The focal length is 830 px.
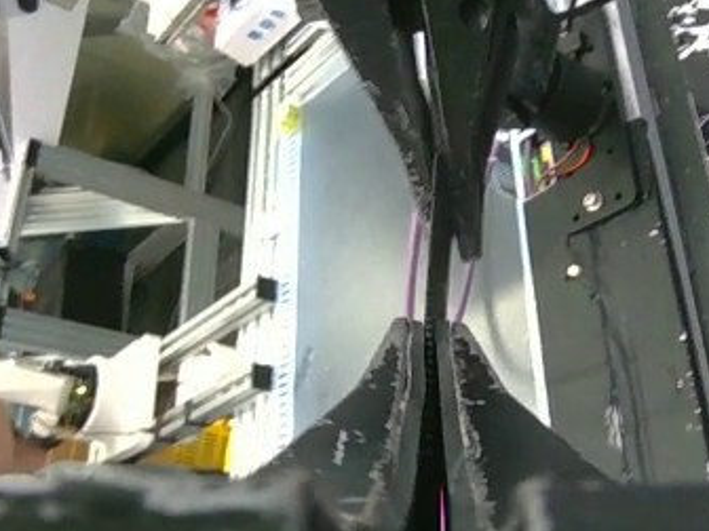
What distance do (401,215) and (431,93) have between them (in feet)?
1.96

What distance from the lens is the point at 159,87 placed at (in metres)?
3.13

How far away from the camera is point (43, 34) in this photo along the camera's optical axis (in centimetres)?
253.0

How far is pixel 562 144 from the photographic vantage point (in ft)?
2.11

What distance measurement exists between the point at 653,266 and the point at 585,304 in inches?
2.41

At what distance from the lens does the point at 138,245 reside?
2.98m

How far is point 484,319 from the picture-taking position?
0.69 meters

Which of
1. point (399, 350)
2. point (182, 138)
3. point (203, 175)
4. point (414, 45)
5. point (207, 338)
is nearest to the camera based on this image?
point (399, 350)

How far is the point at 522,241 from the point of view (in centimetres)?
67.4

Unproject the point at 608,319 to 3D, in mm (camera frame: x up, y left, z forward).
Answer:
(-39, -182, 579)

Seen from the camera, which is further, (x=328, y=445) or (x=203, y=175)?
(x=203, y=175)

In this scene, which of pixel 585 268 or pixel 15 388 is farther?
pixel 15 388

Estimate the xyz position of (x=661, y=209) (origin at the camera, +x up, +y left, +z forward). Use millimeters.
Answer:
(39, -217, 566)

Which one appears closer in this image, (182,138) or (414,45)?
(414,45)

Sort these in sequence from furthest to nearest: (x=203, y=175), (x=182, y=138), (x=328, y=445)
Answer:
(x=182, y=138) > (x=203, y=175) > (x=328, y=445)

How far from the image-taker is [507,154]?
71.6cm

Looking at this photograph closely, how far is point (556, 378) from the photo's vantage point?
60.5 centimetres

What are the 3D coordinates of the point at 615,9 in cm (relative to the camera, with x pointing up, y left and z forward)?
(20.9, -21.2, 64.6)

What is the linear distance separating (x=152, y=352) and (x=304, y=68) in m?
0.43

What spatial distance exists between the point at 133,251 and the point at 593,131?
258.0 cm

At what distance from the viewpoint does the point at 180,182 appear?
291.0 centimetres

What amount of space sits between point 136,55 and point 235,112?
444 millimetres

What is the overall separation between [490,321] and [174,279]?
2.29 meters
